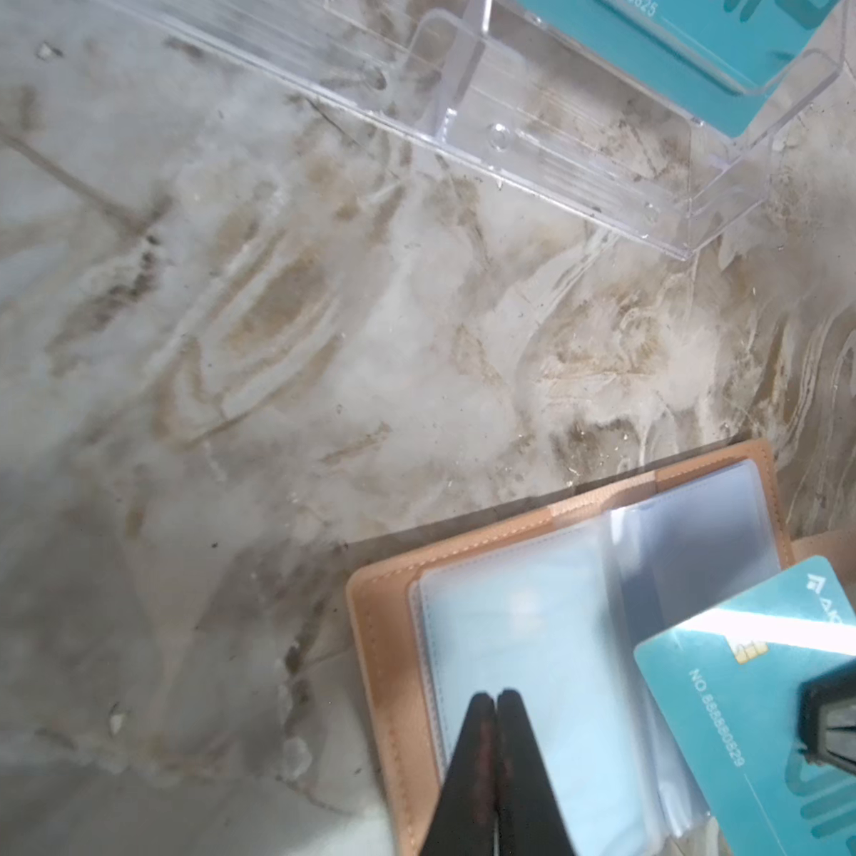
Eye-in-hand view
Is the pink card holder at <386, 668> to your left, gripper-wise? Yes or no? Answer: Yes.
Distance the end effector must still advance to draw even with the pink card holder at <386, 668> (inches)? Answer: I'd say 0.7 inches.
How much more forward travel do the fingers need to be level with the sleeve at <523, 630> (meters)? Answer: Something like 0.032 meters.
